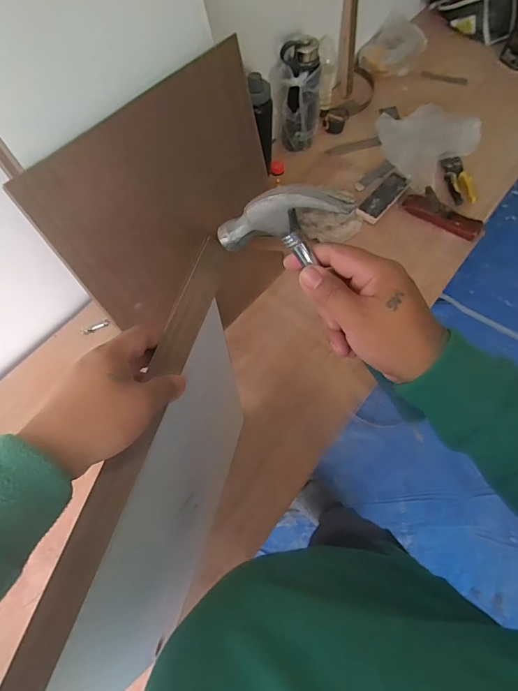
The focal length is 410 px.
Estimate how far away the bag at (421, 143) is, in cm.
109.8
